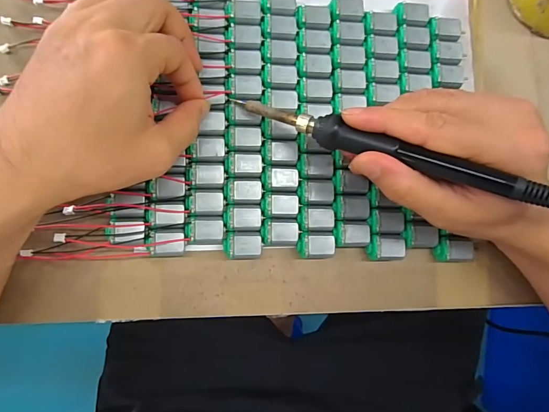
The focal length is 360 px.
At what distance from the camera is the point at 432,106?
211 millimetres

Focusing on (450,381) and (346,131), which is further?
(450,381)

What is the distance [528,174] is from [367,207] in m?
0.103

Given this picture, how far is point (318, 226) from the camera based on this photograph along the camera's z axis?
26.6cm

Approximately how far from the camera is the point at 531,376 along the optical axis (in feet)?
3.330

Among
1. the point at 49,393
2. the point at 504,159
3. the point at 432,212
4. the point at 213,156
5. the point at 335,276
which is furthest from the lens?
the point at 49,393

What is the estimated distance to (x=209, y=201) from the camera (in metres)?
0.256

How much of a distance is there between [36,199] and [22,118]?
4.0 centimetres

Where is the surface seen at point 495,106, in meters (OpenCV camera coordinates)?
(0.121, -0.055, 0.205)

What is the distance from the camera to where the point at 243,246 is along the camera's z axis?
0.844ft

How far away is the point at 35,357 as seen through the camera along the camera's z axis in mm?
415

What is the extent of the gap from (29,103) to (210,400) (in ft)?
1.074

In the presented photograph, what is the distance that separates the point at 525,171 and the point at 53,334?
19.67 inches

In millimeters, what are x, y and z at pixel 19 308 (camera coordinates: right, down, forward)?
(-179, 72, 247)

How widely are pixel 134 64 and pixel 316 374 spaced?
0.387m

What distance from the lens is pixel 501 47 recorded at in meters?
0.316

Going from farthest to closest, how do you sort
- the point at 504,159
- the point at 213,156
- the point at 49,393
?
1. the point at 49,393
2. the point at 213,156
3. the point at 504,159

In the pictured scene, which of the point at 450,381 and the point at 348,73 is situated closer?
the point at 348,73

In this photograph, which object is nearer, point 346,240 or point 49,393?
point 346,240

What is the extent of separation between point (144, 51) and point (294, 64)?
130 millimetres

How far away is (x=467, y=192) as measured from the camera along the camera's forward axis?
217mm

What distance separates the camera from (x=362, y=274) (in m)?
0.288

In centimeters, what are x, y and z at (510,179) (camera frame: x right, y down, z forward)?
(12.1, -1.4, 19.5)
